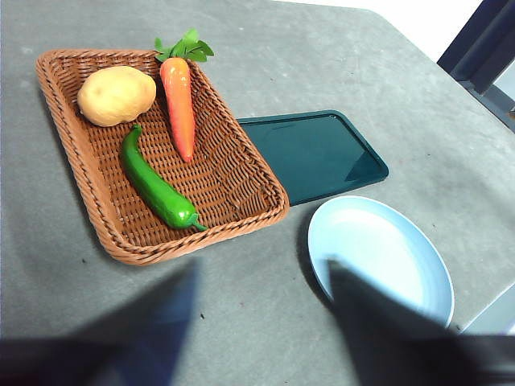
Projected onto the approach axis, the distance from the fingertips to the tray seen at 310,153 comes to 43.7 centimeters.
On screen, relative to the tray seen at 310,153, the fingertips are lower.
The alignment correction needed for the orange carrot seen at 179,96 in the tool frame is 10.7 centimeters left and 2.4 centimeters up.
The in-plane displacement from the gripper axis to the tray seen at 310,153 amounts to 7.2 centimeters right and 6.9 centimeters down.
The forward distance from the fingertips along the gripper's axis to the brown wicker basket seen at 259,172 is 28.7 centimeters.
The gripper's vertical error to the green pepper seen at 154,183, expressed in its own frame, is 5.2 centimeters down.
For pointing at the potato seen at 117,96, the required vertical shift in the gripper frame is up.
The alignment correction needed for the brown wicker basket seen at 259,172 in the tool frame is 0.5 centimeters left and 5.3 centimeters down.
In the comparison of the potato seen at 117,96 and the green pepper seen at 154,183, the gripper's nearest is the green pepper.
